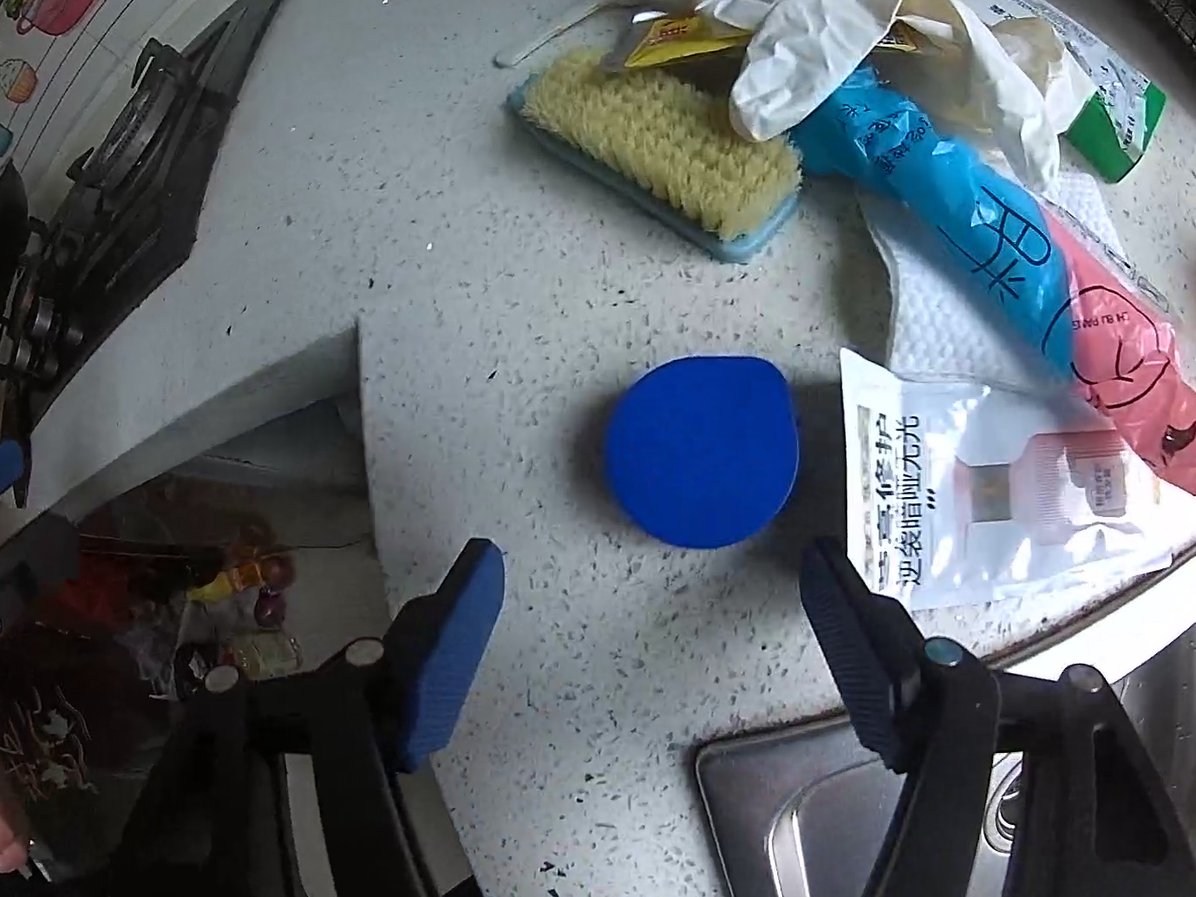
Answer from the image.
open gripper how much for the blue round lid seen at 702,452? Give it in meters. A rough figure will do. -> 0.04 m
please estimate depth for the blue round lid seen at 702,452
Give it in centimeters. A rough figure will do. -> 11 cm
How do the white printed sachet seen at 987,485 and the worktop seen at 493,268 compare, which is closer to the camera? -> the white printed sachet
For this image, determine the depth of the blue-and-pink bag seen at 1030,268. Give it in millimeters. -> 112 mm
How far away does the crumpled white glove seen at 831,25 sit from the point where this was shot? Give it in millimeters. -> 114 mm
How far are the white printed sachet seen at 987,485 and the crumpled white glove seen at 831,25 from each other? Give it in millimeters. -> 139 mm
